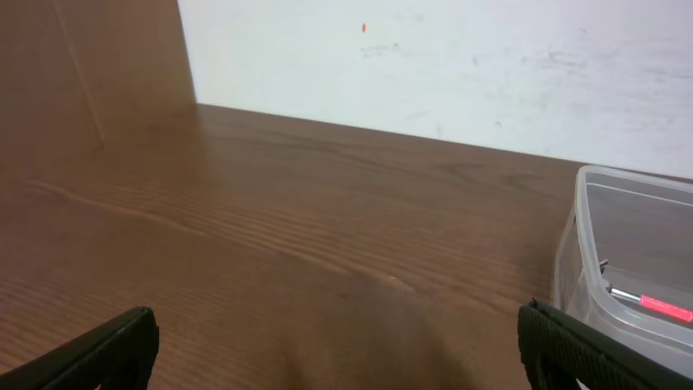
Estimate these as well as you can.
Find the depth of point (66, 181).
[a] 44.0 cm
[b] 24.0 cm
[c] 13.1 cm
[a]
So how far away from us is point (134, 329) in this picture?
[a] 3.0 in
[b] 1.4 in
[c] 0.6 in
[a]
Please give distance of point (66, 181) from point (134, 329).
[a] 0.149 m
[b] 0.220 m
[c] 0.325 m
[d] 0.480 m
[d]
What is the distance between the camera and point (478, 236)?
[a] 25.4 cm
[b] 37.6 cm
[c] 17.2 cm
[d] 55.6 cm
[b]
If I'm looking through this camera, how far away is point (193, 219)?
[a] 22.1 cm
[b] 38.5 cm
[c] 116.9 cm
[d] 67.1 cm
[b]
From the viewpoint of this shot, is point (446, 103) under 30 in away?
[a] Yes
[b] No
[a]
